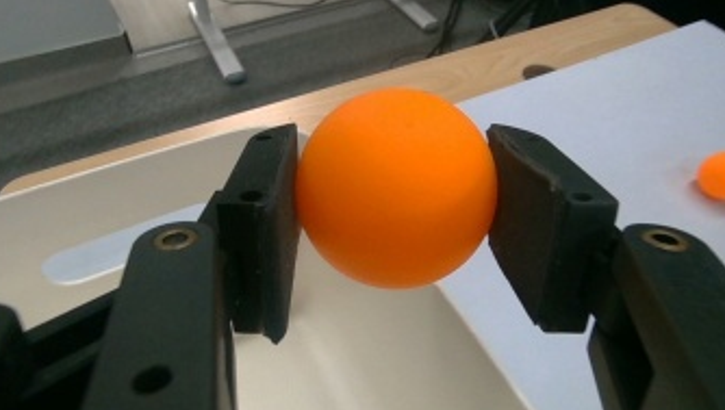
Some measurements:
Range to point x=83, y=200, in centimeters? No need to be exact. Don't use digits.
Nineteen centimetres
Estimate the true distance between point x=200, y=280 and point x=27, y=241. (Unit: centimeters) No need to be exact. Don't use digits.
Seventeen centimetres
Estimate how far point x=83, y=200 lies from point x=7, y=181 in the physical scene. (Unit: centimeters) No need to be exact. Don't use digits.
One hundred thirty-seven centimetres
Is the distance from the camera to point x=200, y=280 greater than the distance to point x=42, y=148? True or false?
False
What's the 3D distance point x=66, y=5 to point x=248, y=96, in centimeters? No need to be exact. Don't use digits.
Sixty-six centimetres
Which sits closer to the camera, point x=7, y=181 or point x=248, y=96, in this frame?
Point x=7, y=181
Point x=27, y=241 is it farther from camera than point x=66, y=5? True or false?
False
